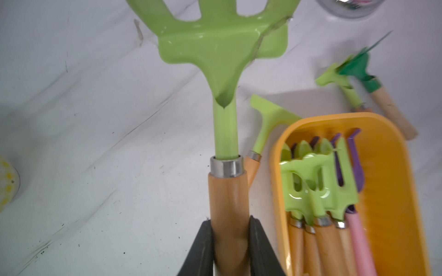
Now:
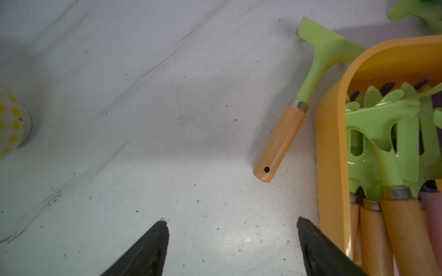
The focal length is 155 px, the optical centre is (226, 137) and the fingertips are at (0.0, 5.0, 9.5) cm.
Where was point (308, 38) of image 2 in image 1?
[258, 107]
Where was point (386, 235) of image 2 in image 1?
[319, 252]
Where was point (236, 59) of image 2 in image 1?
[206, 118]
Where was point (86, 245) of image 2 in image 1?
out of view
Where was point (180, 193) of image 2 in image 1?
[163, 232]
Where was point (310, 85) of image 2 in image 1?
[262, 141]
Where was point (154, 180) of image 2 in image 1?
[140, 223]
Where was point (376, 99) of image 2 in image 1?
[307, 149]
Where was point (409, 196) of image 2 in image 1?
[328, 223]
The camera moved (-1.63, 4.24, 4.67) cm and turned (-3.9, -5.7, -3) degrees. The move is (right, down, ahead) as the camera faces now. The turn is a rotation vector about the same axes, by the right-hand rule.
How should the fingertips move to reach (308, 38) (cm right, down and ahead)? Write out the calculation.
In image 1: (258, 107)
Lens distortion: small
Corrected for the turn = (258, 107) rotated by (3.9, 5.7, 3) degrees = (277, 97)
Disparity in y = 97 − 38 = 59 px
Pixels from centre = 97 − 137 = -40 px
Depth = (focal length × move down − pixels from centre × move ahead) ÷ disparity = (155 × 4.24 − (-40) × 4.67) ÷ 59 = (657.2 − (-186.8)) ÷ 59 = 844 ÷ 59 = 14.3 cm
Right of the camera ≈ 7.6 cm
Down from the camera ≈ -8.6 cm
Offset = (right, down, depth) − fingertips = (7.6, -8.6, 14.3) − (0.0, 5.0, 9.5) = (7.6, -13.6, 4.8) cm
Between the fingers? no
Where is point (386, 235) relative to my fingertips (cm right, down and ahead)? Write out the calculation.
In image 1: (319, 252)
Lens distortion: small
Corrected for the turn = (319, 252) rotated by (3.9, 5.7, 3) degrees = (330, 248)
Disparity in x = 330 − 386 = -56 px
Pixels from centre = 330 − 226 = 104 px
Depth = (focal length × move right − pixels from centre × move ahead) ÷ disparity = (155 × (-1.63) − 104 × 4.67) ÷ (-56) = (-252.65 − 485.68) ÷ (-56) = -738.33 ÷ (-56) = 13.2 cm
Right of the camera ≈ 13.7 cm
Down from the camera ≈ 7.8 cm
Offset = (right, down, depth) − fingertips = (13.7, 7.8, 13.2) − (0.0, 5.0, 9.5) = (13.7, 2.8, 3.7) cm
Between the fingers? no
